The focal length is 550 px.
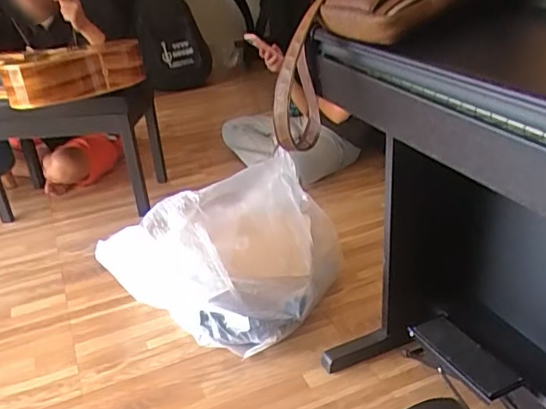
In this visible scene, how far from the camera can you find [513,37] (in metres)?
0.82

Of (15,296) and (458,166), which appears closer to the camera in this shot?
(458,166)

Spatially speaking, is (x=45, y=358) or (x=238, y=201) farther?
(x=238, y=201)

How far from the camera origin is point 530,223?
1.02 metres

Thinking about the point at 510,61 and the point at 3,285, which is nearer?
the point at 510,61

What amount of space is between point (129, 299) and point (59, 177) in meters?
0.92

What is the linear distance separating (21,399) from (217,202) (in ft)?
2.34

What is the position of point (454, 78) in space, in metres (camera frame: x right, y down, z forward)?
(0.210, -0.146, 0.629)

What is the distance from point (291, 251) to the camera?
4.551 feet

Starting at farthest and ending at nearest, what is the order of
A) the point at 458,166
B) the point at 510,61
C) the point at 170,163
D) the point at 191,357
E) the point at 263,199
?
1. the point at 170,163
2. the point at 263,199
3. the point at 191,357
4. the point at 510,61
5. the point at 458,166

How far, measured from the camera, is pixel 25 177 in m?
2.47

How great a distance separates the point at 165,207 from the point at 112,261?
256mm

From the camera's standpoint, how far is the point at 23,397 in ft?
4.13

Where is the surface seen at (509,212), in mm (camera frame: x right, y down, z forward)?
(452, 15, 1035)

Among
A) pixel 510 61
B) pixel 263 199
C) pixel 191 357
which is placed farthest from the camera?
pixel 263 199

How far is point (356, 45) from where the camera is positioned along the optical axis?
0.80 meters

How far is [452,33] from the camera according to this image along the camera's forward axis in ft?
2.46

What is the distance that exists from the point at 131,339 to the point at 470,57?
41.61 inches

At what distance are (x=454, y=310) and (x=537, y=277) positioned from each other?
22.0cm

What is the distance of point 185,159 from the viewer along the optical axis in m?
2.69

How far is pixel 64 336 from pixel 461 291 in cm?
100.8

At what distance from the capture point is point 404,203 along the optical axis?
1.14m

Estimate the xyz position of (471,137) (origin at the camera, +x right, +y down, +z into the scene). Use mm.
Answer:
(226, -76, 619)
